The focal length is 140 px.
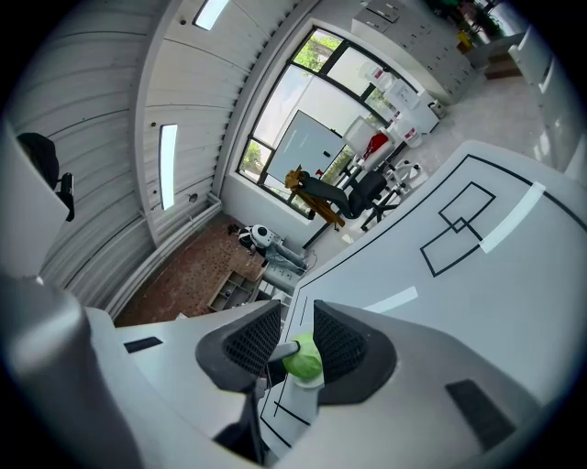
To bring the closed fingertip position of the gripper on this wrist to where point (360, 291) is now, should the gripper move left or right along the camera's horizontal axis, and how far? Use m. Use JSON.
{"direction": "right", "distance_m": 0.164}

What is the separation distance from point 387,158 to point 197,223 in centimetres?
397.8

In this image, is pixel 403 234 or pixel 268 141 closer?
pixel 403 234

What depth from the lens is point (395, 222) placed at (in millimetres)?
310

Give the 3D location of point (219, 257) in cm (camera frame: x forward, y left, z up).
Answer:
(278.6, 163.7, -50.1)

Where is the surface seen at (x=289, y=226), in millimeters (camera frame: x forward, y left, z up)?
(3375, 129, 203)

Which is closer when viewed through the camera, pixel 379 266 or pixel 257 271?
pixel 379 266

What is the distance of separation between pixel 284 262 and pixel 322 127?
7.948 ft

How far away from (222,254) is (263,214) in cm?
135.2

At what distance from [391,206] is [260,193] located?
2.619 m

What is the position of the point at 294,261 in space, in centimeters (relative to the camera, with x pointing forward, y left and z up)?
(278.1, -0.5, -54.2)

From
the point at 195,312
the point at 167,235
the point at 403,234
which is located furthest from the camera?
the point at 167,235

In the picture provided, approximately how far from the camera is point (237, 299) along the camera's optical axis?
2408mm

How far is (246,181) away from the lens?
306.1 centimetres

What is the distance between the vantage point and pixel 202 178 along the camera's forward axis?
8.143 feet

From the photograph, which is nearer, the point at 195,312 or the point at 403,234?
the point at 403,234

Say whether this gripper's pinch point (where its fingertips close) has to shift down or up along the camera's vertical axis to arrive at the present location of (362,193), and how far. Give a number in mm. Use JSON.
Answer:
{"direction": "up", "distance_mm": 427}

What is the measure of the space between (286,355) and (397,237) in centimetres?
34.7

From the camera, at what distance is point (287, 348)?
0.726ft

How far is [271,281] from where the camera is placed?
8.936ft

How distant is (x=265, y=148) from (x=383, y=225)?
3.073 meters

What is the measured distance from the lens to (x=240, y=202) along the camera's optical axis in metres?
3.325

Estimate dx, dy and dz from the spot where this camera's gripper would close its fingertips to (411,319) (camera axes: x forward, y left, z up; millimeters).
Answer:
(52, -191, -80)

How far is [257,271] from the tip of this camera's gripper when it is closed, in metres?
3.201

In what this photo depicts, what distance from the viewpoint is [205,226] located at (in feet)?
9.980

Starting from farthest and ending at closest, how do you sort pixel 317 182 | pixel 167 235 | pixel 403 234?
pixel 167 235 > pixel 317 182 > pixel 403 234

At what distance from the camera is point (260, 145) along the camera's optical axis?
262.0 centimetres
